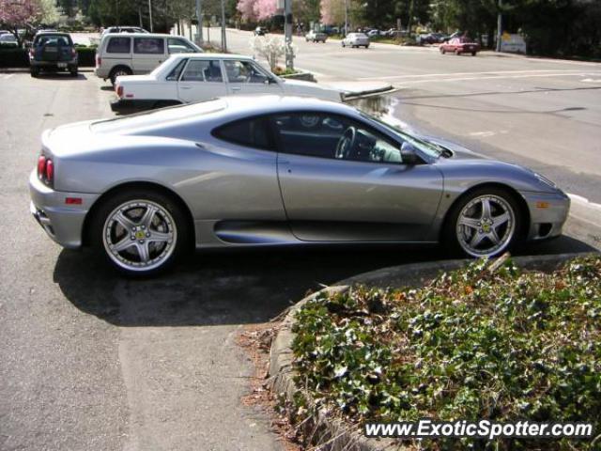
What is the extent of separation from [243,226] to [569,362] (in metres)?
2.96

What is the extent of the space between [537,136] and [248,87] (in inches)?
230

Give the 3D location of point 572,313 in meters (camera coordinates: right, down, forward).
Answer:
(1.55, 0.50, 4.22)

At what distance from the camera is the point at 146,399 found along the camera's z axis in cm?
396

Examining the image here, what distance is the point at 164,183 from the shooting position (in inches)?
222

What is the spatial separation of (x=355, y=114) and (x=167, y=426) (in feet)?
10.8

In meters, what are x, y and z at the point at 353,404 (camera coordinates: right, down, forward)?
(0.25, 0.84, 3.47)

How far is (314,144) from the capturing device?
6012 millimetres

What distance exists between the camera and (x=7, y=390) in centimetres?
402

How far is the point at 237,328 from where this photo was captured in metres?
4.96

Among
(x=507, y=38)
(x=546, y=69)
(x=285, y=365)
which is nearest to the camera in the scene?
(x=285, y=365)

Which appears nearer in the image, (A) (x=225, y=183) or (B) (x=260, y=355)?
(B) (x=260, y=355)

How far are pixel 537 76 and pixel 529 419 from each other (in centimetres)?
3073

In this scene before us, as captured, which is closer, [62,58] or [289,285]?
[289,285]

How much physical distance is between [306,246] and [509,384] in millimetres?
2738

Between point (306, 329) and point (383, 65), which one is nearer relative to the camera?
point (306, 329)

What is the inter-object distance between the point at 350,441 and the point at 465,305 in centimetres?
138

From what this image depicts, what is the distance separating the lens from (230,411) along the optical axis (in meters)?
3.88

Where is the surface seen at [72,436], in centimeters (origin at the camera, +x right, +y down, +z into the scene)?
(-110, 102, 360)

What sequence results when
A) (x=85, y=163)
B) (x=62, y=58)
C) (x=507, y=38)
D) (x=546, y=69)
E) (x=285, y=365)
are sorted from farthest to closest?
1. (x=507, y=38)
2. (x=546, y=69)
3. (x=62, y=58)
4. (x=85, y=163)
5. (x=285, y=365)

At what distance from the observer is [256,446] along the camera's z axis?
355 cm

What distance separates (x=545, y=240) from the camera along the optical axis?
6391 millimetres

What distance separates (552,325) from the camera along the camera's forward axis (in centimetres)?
405
